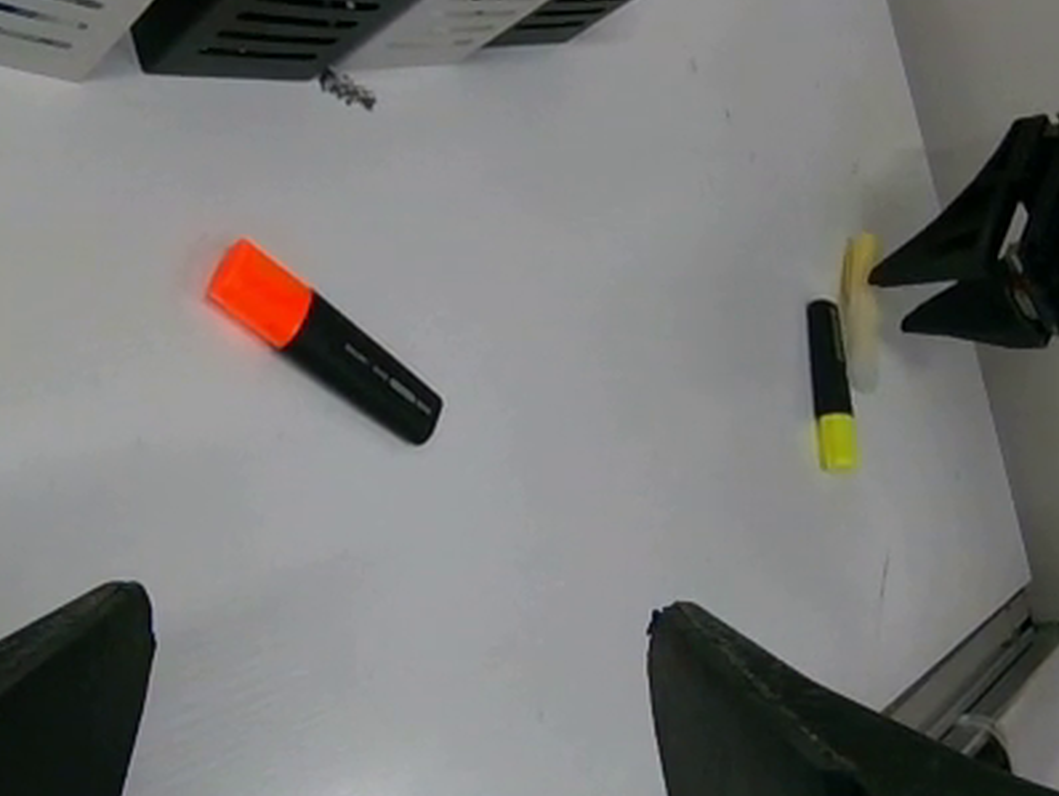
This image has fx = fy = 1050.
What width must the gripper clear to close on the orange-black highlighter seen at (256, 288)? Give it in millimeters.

~24 mm

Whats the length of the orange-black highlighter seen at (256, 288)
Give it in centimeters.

~10.6 cm

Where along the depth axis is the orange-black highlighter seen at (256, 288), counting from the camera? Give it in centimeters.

~36.8 cm

